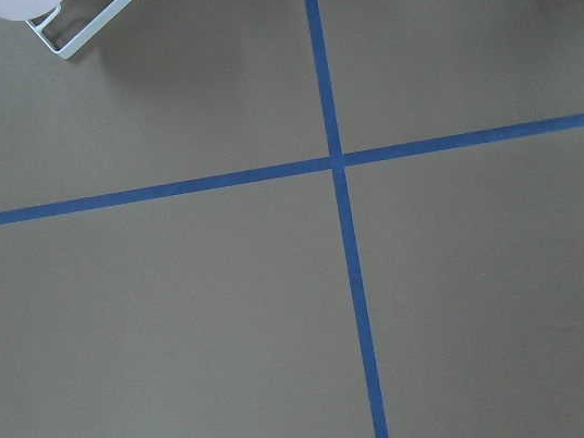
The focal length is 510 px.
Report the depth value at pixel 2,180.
41.0cm
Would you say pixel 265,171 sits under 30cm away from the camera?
no
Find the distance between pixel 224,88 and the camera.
40.0cm
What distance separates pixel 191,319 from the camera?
39.9cm
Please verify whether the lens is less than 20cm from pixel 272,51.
no
